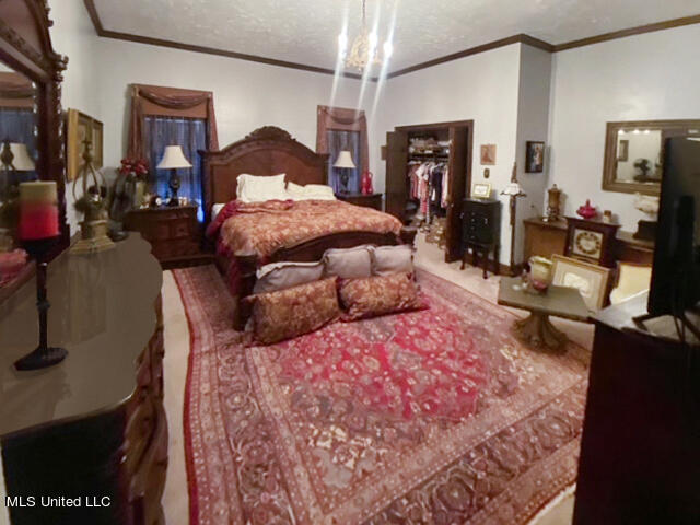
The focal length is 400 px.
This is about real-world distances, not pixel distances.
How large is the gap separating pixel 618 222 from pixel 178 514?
464cm

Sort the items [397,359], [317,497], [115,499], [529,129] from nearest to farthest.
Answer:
[115,499], [317,497], [397,359], [529,129]

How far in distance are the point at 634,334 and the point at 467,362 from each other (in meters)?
1.66

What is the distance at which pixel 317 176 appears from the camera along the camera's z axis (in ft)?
19.3

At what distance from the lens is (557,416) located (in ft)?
7.08

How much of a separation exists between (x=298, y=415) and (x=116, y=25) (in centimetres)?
449

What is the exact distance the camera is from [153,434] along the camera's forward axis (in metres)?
1.37

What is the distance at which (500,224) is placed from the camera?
4.79 meters

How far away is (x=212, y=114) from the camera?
5.07 m

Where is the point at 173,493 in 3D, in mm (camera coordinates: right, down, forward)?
(-725, 950, 1644)

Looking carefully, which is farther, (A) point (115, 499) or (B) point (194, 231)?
(B) point (194, 231)

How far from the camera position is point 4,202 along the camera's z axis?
1.30 m

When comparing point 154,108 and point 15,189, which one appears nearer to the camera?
point 15,189

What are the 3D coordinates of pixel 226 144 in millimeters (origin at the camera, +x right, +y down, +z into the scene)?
(-1629, -1557, 5301)

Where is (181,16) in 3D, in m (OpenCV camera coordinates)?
(-1.66, -2.42, 3.94)

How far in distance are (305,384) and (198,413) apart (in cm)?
61

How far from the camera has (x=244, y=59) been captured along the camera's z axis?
205 inches

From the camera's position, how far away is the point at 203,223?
204 inches

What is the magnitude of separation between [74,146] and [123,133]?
2.34m

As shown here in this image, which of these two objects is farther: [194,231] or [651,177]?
[194,231]

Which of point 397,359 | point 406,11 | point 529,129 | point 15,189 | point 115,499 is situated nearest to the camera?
point 115,499

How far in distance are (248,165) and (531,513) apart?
4.86m

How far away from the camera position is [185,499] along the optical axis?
1.62m
